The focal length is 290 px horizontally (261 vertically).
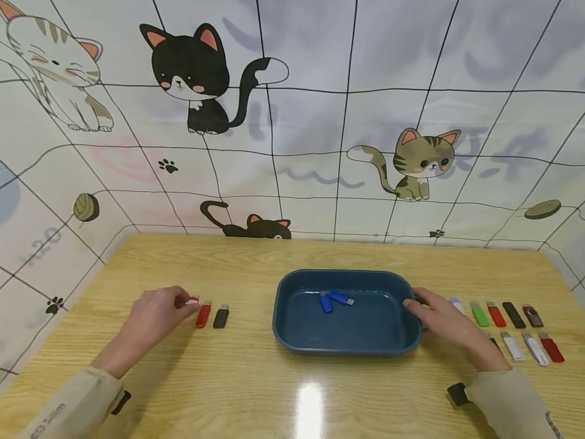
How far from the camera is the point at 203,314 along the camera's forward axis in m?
0.556

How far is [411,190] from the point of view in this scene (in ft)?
1.798

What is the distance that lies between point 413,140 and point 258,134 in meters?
0.257

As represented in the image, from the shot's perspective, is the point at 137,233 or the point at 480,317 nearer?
the point at 480,317

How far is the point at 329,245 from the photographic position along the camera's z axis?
68.2 centimetres

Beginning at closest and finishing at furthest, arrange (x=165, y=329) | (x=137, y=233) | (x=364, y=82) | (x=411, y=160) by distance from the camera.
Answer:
1. (x=364, y=82)
2. (x=165, y=329)
3. (x=411, y=160)
4. (x=137, y=233)

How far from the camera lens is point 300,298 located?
56.0cm

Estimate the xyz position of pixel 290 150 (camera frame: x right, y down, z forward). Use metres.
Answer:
(-0.002, -0.132, 0.505)

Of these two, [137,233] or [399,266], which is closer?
[399,266]

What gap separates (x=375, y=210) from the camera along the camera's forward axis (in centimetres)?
60.2

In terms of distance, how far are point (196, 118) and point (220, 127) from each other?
1.47 inches

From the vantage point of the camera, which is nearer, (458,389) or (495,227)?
(458,389)

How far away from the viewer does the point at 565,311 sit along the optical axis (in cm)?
50.5

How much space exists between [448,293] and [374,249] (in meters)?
0.183

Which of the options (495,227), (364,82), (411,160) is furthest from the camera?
(495,227)

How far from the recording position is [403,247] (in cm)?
66.2

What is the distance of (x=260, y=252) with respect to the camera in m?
0.679

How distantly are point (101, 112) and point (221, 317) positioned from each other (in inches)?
16.80

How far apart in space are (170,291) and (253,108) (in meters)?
0.343

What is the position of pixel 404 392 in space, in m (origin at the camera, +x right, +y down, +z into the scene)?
(0.175, 0.301, 0.435)

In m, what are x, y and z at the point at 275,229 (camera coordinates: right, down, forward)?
(-0.039, 0.027, 0.684)

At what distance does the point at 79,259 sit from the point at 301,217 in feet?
1.421

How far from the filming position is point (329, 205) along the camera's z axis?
604 millimetres
